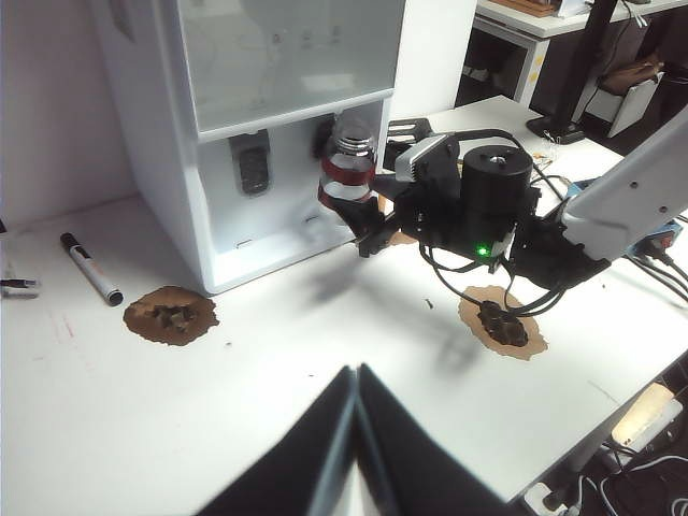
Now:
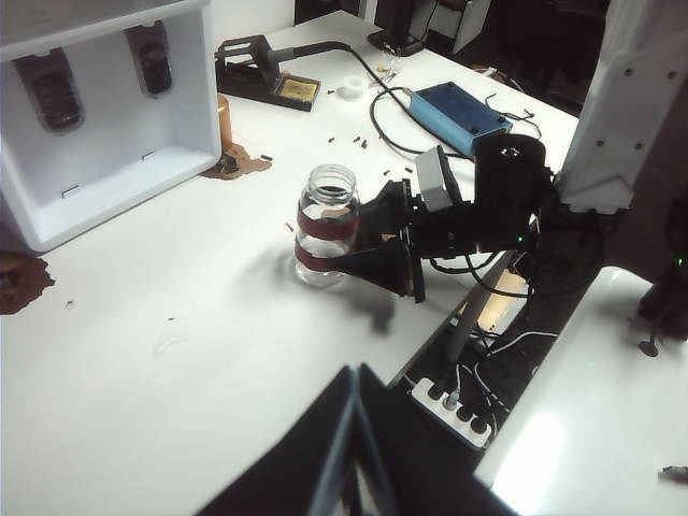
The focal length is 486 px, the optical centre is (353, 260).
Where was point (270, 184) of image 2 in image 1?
[415, 259]
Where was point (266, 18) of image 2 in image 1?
[429, 100]
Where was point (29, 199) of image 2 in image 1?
[213, 247]
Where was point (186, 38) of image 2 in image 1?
[366, 124]
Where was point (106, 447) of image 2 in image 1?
hidden
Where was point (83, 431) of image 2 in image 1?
[222, 469]
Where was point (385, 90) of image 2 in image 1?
[540, 177]
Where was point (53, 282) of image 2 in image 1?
[218, 322]
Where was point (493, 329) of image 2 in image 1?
[629, 444]
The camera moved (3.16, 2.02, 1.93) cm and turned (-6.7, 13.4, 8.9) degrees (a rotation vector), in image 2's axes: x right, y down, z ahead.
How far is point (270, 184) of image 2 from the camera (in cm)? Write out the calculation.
Match in image 1: (415, 259)
Lens distortion: small
With the camera's turn undone = (415, 259) rotated by (6.7, -13.4, -8.9) degrees = (296, 201)
Disparity in x = 296 − 270 = 26 px
Pixels from centre = 296 − 353 = -57 px
Depth = (focal length × move right − pixels from centre × move ahead) ÷ disparity = (486 × 3.16 − (-57) × 1.93) ÷ 26 = (1535.76 − (-110.01)) ÷ 26 = 1645.77 ÷ 26 = 63.3 cm
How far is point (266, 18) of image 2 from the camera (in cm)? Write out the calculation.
Match in image 1: (429, 100)
Lens distortion: small
With the camera's turn undone = (429, 100) rotated by (6.7, -13.4, -8.9) degrees = (284, 33)
Disparity in x = 284 − 266 = 18 px
Pixels from centre = 284 − 353 = -69 px
Depth = (focal length × move right − pixels from centre × move ahead) ÷ disparity = (486 × 3.16 − (-69) × 1.93) ÷ 18 = (1535.76 − (-133.17)) ÷ 18 = 1668.93 ÷ 18 = 92.7 cm
